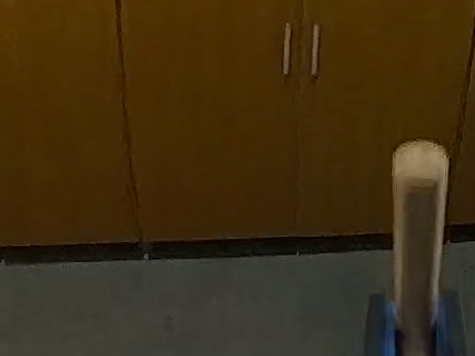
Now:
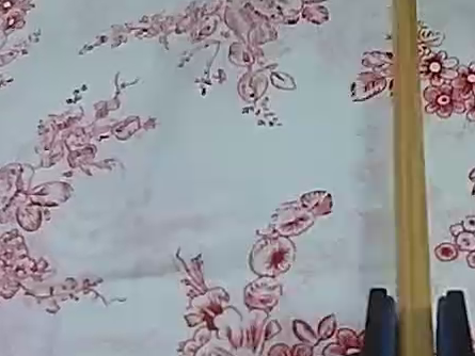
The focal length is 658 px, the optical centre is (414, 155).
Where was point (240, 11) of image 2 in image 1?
out of view
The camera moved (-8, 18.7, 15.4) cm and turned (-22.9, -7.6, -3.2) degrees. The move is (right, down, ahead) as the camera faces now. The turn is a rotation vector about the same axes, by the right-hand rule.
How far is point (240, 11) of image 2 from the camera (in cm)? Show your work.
In image 1: out of view, so can't triangulate
Depth by eye: about 19.1 cm
